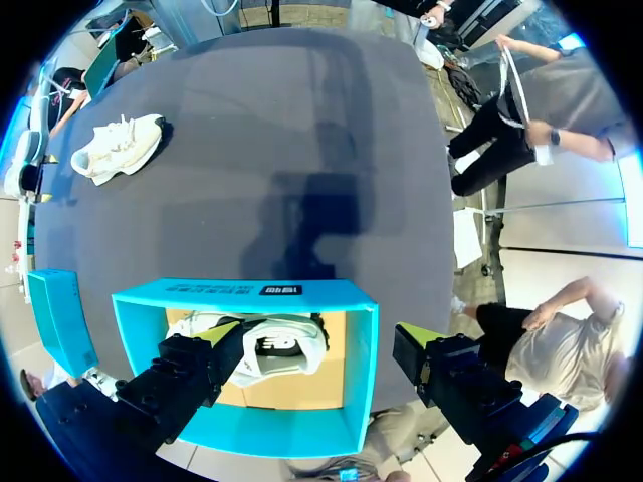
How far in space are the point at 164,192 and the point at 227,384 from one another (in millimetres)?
409

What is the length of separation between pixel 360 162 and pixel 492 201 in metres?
1.64

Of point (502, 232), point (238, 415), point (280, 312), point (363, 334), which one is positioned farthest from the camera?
point (502, 232)

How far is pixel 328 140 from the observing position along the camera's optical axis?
1.155 feet

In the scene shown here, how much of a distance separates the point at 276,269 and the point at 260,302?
0.13 m

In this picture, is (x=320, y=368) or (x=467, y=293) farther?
(x=467, y=293)

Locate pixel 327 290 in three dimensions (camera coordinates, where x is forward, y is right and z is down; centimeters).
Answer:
(28.4, 0.9, 6.1)

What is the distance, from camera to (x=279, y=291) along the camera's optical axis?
0.905 ft

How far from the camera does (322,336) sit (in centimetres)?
28.4

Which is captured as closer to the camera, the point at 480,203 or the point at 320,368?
the point at 320,368

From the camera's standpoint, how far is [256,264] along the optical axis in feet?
1.14

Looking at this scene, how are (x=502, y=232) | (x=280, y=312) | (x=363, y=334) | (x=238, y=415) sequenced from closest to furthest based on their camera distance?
1. (x=280, y=312)
2. (x=363, y=334)
3. (x=238, y=415)
4. (x=502, y=232)

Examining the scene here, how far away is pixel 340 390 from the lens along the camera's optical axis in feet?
1.19

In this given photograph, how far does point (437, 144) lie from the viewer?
1.225 feet

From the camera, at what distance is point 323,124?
35.0 cm

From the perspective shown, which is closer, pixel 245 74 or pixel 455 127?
pixel 245 74

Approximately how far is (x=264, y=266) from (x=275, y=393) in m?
0.27

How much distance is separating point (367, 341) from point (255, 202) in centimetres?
27.6

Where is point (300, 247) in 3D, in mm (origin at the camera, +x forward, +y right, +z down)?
(353, -32, 3)

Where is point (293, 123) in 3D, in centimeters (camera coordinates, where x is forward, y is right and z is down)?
(34.5, -4.9, -22.7)

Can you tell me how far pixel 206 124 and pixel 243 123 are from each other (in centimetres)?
8.3

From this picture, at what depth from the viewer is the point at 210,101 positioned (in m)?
0.33

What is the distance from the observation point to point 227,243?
1.120 ft
